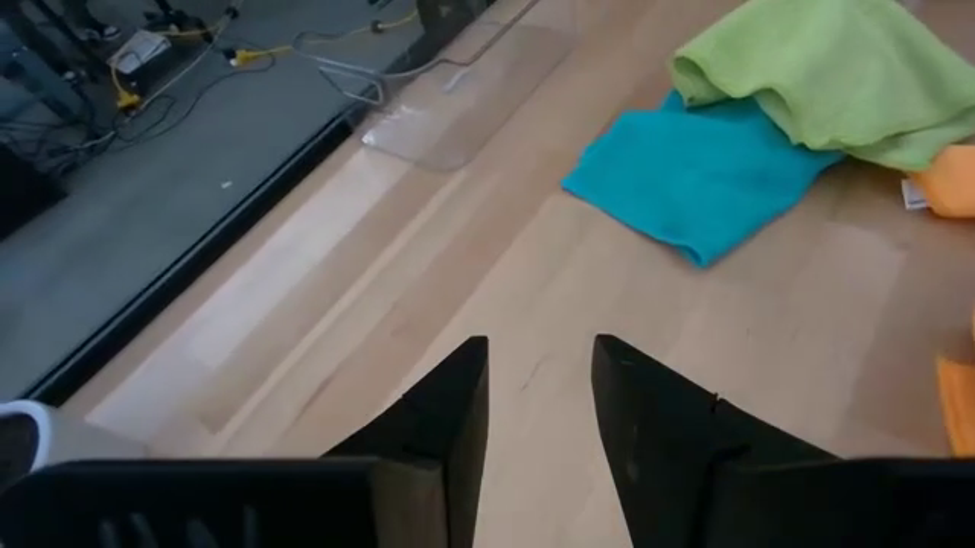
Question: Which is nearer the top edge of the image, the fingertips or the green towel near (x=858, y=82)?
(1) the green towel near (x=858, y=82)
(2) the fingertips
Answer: (1) the green towel near (x=858, y=82)

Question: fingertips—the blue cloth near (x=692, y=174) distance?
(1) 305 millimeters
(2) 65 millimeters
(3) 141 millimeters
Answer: (1) 305 millimeters

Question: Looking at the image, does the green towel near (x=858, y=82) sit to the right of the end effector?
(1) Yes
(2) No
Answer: (1) Yes

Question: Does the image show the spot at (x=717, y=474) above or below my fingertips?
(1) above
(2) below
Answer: (2) below

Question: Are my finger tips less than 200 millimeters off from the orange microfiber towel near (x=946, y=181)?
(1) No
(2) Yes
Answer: (1) No

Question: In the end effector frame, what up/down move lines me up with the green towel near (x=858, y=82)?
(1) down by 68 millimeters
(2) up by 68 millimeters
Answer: (2) up by 68 millimeters

